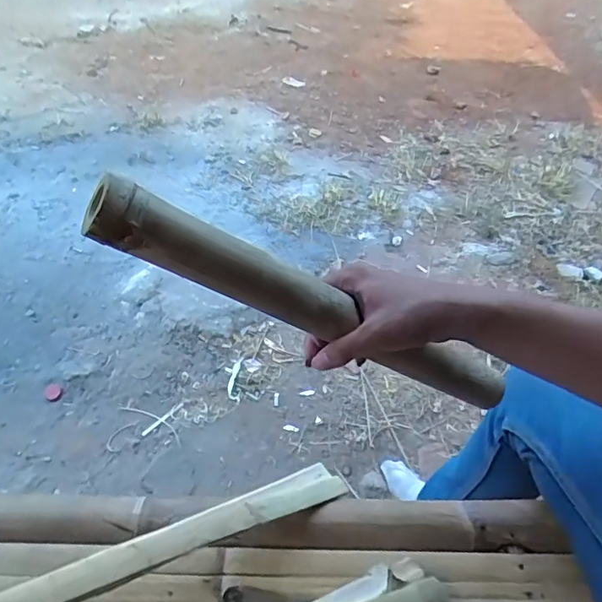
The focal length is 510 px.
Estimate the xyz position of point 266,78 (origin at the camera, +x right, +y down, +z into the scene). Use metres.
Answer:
(-0.167, -1.074, 2.475)

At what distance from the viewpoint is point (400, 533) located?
0.497m

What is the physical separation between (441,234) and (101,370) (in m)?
1.152

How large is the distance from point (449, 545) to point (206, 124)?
1.955m

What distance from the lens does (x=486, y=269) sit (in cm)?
163.9

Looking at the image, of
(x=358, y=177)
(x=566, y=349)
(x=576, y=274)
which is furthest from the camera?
(x=358, y=177)

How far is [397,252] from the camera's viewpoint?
1.695 meters

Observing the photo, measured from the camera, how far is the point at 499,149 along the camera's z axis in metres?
2.187

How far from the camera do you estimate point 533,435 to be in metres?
0.520

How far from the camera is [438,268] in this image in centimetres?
164.2

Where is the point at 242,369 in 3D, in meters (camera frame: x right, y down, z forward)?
(-0.153, 0.180, 1.353)

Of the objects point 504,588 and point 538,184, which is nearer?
point 504,588

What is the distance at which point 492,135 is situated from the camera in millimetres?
2279

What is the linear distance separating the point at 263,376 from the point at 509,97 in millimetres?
2005

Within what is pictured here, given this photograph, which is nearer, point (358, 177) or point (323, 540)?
point (323, 540)

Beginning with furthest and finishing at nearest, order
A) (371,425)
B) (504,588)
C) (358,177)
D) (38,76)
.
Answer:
(38,76) > (358,177) > (371,425) > (504,588)

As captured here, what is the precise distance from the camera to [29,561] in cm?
47.6

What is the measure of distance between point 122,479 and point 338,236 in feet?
3.195

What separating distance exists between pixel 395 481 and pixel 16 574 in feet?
2.309

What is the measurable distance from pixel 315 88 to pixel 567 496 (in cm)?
228.4

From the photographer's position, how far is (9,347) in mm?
1385

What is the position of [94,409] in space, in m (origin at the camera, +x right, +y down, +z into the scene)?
(-0.516, 0.272, 1.282)

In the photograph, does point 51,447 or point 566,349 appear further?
point 51,447
